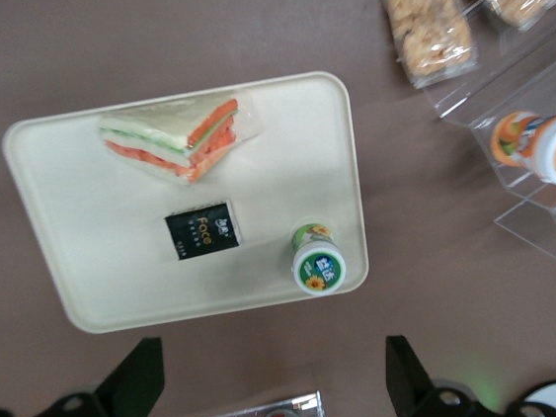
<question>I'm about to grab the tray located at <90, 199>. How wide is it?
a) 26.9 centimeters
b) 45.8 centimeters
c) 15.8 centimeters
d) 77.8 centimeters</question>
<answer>a</answer>
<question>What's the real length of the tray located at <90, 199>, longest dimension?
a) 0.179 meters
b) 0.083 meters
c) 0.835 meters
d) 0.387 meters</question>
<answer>d</answer>
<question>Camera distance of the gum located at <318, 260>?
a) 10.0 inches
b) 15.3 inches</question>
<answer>b</answer>
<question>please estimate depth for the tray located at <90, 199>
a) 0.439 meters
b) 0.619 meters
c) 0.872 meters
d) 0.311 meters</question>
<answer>a</answer>
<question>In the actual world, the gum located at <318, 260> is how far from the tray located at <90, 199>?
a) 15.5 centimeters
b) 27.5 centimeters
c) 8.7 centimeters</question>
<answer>b</answer>
